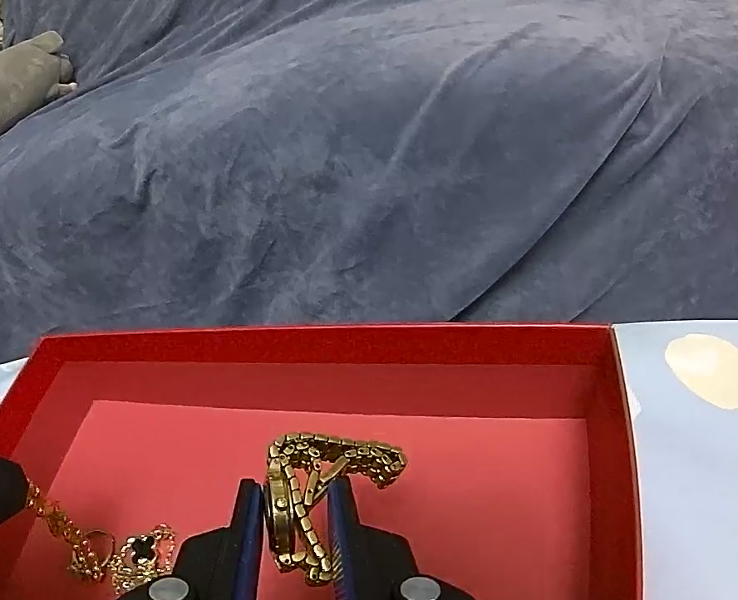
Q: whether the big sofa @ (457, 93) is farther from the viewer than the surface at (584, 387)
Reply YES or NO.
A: YES
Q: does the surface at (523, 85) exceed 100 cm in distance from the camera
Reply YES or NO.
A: NO
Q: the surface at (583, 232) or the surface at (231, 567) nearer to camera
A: The surface at (231, 567)
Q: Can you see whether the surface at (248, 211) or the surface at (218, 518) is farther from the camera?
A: The surface at (248, 211)
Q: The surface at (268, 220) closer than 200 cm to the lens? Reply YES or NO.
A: YES
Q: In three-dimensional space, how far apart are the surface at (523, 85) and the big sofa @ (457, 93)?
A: Approximately 7.9 cm
